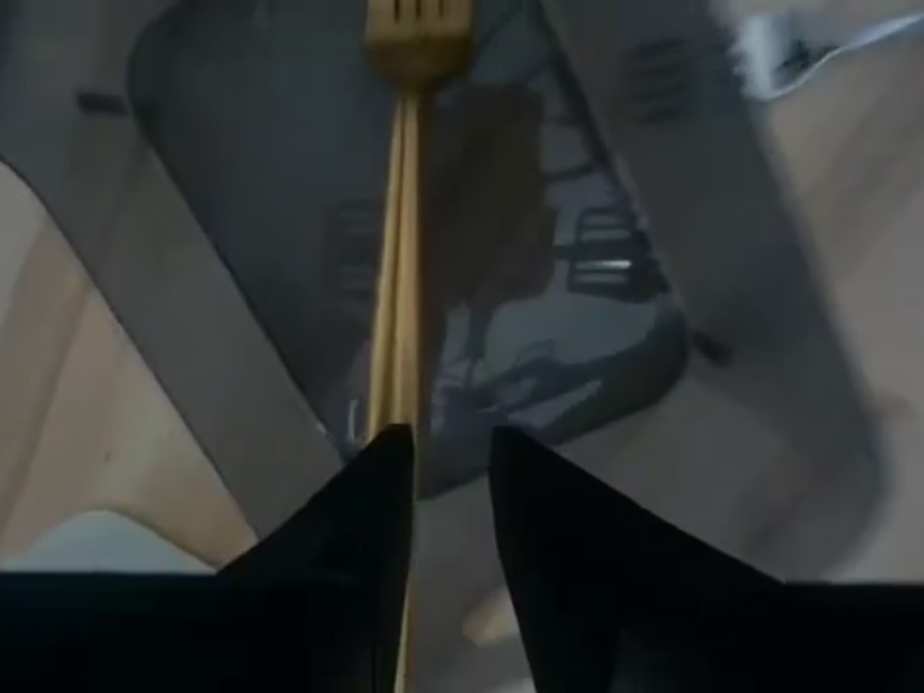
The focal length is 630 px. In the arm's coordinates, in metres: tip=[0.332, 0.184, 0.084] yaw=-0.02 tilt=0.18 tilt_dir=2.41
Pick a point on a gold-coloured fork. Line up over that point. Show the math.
Gold-coloured fork: at (401, 214)
Where the gripper would land: (478, 345)
Error right in the picture ≈ -0.019 m
Error up in the picture ≈ 0.042 m
Picture right, in the arm's axes = (cos(yaw), sin(yaw)) = (cos(-0.02), sin(-0.02)) = (1.000, -0.020)
Picture up, in the arm's axes = (-sin(yaw), cos(yaw)) = (0.020, 1.000)
Move = error right × picture right + error up × picture up = -0.019 × (1.000, -0.020) + 0.042 × (0.020, 1.000) = (-0.018, 0.042) m
New position = tip + move = (0.332, 0.184) + (-0.018, 0.042) = (0.314, 0.226) m
Distance to move = √((-0.018)² + 0.042²) = 0.046 m
Lined up already (within 0.02 m)? 0.046 ≥ 0.02, so no
